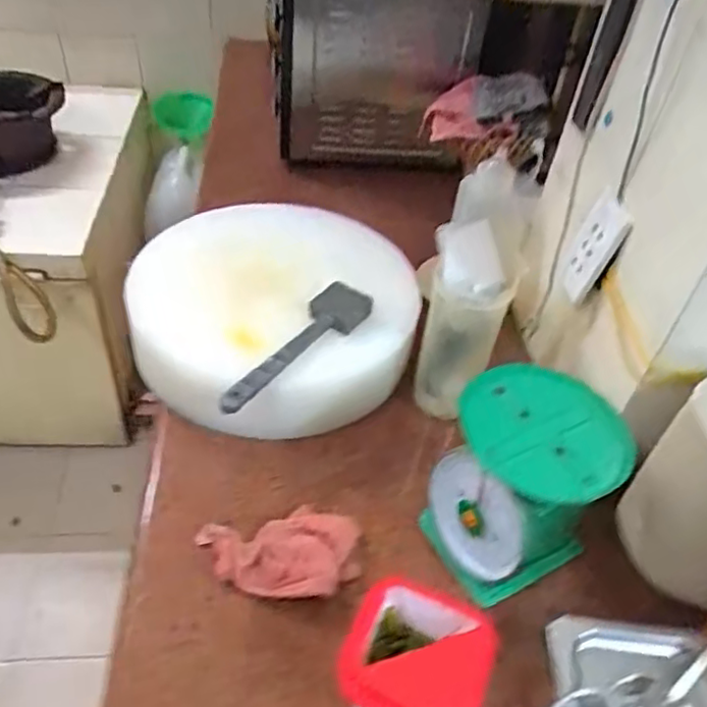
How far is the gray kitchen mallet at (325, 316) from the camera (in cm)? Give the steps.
Edges: (220, 408), (360, 291)
True span ≈ 21.9 cm
Apparent span = √((360 - 220)² + (408 - 291)²) = 182 px
Focal length ≈ 660 px
Depth = focal length · true span / apparent span = 660 · 21.9 / 182 = 79.4 cm
